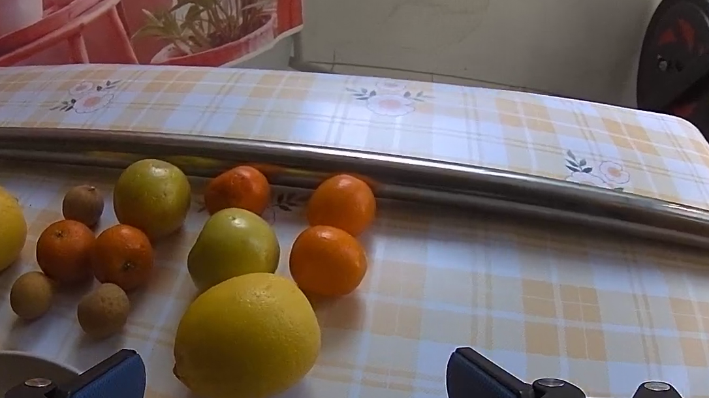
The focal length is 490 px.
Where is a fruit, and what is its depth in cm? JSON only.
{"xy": [247, 343], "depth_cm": 18.8}
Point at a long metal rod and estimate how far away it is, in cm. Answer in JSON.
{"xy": [403, 179], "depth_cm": 28.3}
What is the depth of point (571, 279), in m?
0.251
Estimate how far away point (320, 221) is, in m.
0.271
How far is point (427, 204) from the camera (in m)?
0.290
